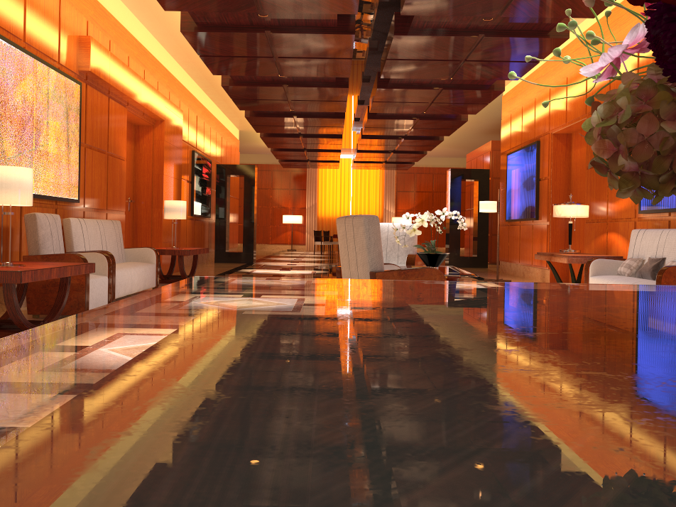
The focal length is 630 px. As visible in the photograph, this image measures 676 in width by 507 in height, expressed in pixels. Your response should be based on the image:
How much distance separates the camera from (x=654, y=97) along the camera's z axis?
0.53 meters

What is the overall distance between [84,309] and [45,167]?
6.32 ft

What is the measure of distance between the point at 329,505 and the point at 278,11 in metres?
7.26

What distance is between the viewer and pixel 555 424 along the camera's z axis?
31 cm

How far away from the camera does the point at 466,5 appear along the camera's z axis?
6.64m

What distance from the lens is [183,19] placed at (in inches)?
302

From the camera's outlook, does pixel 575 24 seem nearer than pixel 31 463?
No

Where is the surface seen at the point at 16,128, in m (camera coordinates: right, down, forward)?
(-3.10, -1.21, 5.99)

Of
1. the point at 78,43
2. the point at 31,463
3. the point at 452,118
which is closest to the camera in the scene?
the point at 31,463

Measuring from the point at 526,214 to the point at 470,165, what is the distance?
851cm

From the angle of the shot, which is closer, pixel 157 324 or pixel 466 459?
pixel 466 459

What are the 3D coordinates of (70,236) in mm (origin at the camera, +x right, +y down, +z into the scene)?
(-2902, -189, 6782)

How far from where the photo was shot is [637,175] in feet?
1.82

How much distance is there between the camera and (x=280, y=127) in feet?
48.4

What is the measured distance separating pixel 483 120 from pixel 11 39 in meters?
14.5

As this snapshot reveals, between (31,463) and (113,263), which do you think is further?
(113,263)

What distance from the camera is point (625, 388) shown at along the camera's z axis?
39cm

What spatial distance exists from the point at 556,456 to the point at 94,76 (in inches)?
334

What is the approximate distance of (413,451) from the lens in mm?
271

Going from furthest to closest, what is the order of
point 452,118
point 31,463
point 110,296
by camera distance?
point 452,118, point 110,296, point 31,463

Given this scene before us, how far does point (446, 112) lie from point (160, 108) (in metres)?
5.60

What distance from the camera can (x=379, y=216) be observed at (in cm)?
2733

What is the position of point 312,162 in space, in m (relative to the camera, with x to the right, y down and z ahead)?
(-0.89, -3.22, 22.11)
